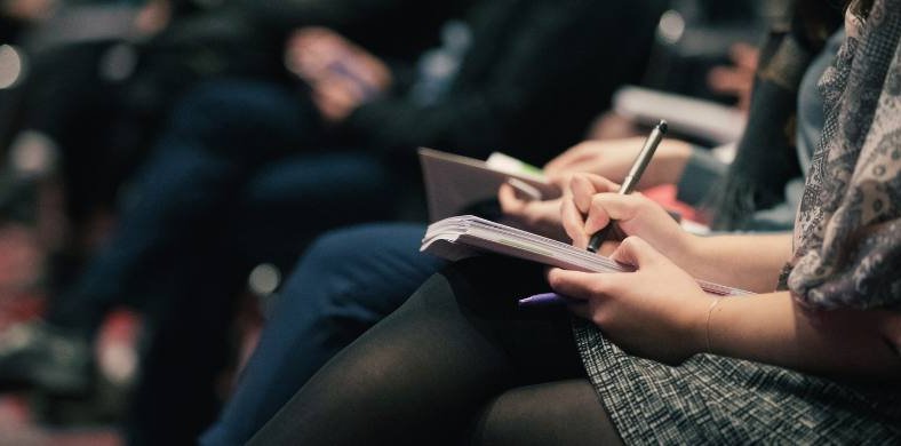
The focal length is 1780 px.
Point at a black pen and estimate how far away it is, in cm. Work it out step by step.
Position in the image: (632, 178)
Endpoints: (590, 252), (664, 120)
Apparent size = √((664 - 590)² + (252 - 120)²) = 151 px
True size ≈ 14.0 cm
Depth = focal length × true size / apparent size = 1780 × 14.0 / 151 = 165.0 cm
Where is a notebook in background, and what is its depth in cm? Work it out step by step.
Position in the image: (475, 181)
Endpoints: (424, 182), (556, 186)
Apparent size = √((556 - 424)² + (186 - 182)²) = 132 px
True size ≈ 13.5 cm
Depth = focal length × true size / apparent size = 1780 × 13.5 / 132 = 182.0 cm
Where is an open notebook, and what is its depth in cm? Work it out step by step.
Position in the image: (524, 247)
Endpoints: (425, 231), (750, 293)
Apparent size = √((750 - 425)² + (293 - 231)²) = 331 px
True size ≈ 27.5 cm
Depth = focal length × true size / apparent size = 1780 × 27.5 / 331 = 147.9 cm
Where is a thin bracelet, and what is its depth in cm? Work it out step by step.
Position in the image: (708, 321)
Endpoints: (707, 351), (715, 297)
Apparent size = √((715 - 707)² + (351 - 297)²) = 55 px
True size ≈ 4.4 cm
Depth = focal length × true size / apparent size = 1780 × 4.4 / 55 = 142.4 cm
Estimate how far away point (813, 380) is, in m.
1.408
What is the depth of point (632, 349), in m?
1.474
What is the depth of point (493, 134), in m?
2.548
